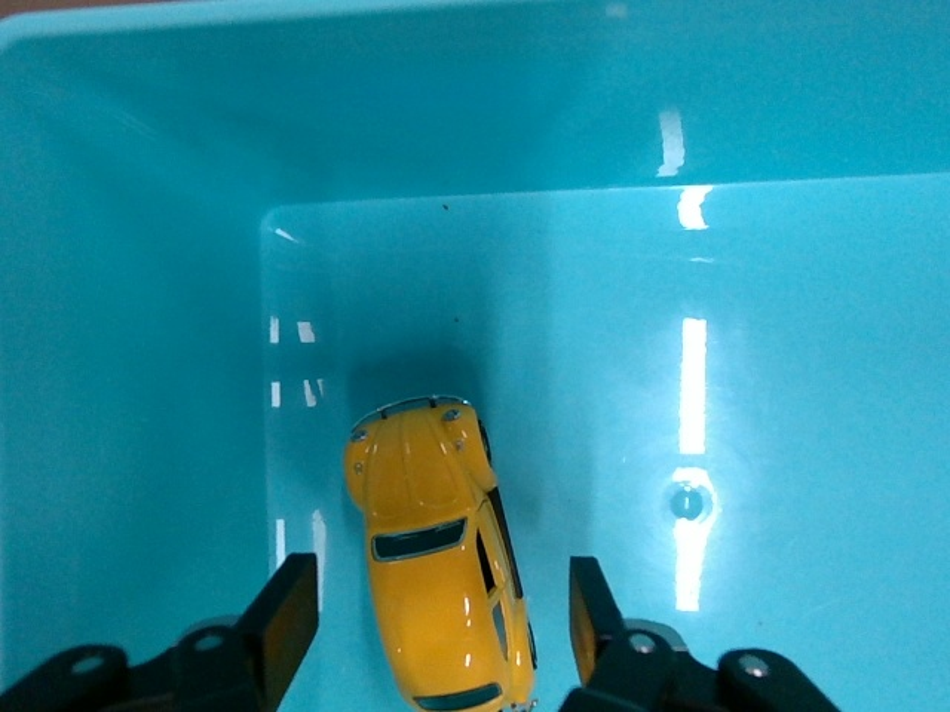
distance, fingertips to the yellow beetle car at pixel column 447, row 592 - 5 millimetres
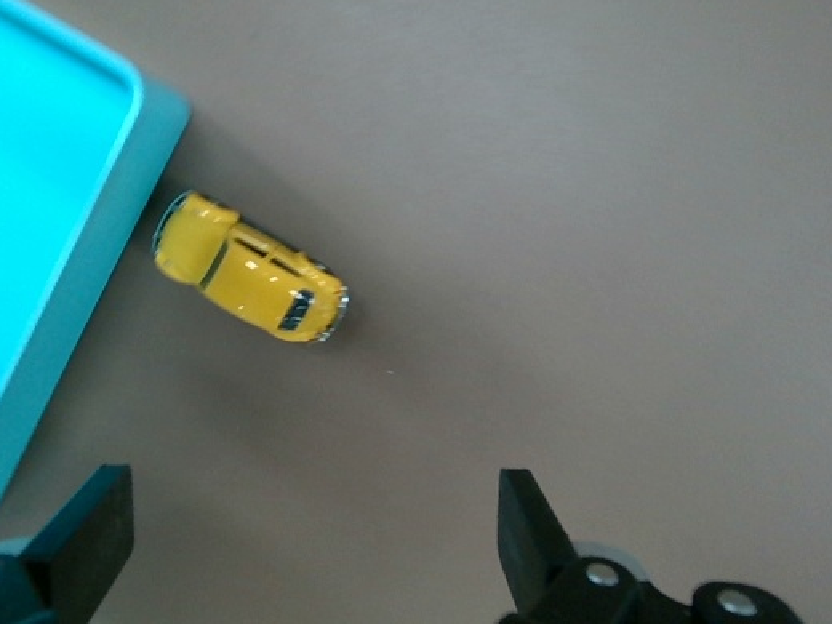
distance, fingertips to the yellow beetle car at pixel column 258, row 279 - 170 millimetres
